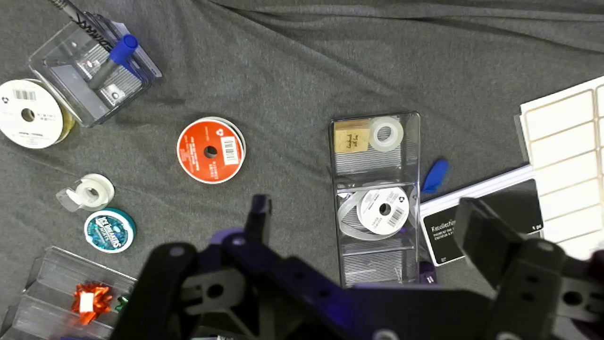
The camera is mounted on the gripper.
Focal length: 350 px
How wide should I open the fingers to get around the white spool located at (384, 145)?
0.053 meters
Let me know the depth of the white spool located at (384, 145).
0.537 meters
